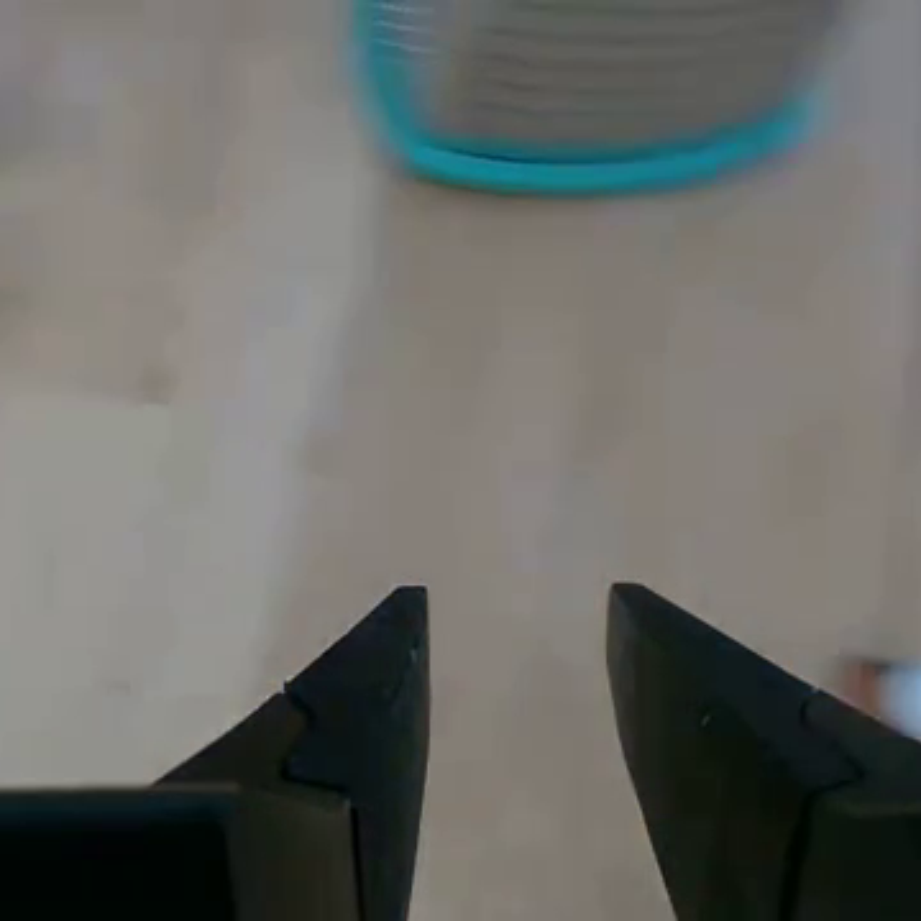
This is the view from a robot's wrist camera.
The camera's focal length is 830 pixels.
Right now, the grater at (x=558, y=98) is 18.1 centimetres from the gripper tips.
